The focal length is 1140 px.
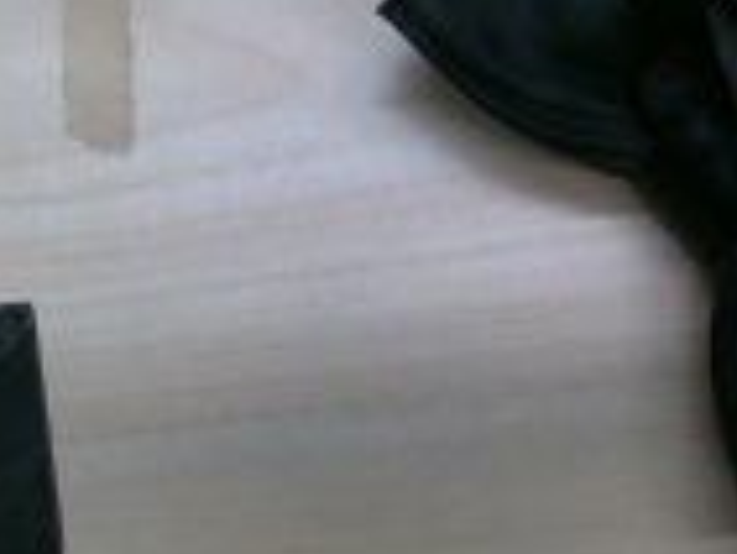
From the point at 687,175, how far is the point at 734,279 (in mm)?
15

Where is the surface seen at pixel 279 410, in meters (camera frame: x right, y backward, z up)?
(-0.011, -0.153, -0.018)

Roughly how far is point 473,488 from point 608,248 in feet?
0.126

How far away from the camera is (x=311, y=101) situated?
0.538 ft

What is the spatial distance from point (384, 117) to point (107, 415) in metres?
0.055

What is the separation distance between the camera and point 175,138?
16.3 cm

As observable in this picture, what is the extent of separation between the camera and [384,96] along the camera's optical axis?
0.164 meters

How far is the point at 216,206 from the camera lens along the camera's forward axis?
0.161 metres

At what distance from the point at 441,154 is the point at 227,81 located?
0.104 feet

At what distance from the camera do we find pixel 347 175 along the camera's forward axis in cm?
16.1

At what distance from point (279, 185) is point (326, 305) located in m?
0.018

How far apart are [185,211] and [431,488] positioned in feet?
0.166

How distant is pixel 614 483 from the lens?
148 mm

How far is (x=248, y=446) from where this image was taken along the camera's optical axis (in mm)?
152

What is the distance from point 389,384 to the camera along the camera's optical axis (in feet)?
0.503

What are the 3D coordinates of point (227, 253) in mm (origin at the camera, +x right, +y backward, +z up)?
(-19, -159, 3)

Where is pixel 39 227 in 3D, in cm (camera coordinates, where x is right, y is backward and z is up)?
(-4.4, -16.2, 0.6)

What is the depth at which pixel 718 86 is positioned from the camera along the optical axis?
14.1cm
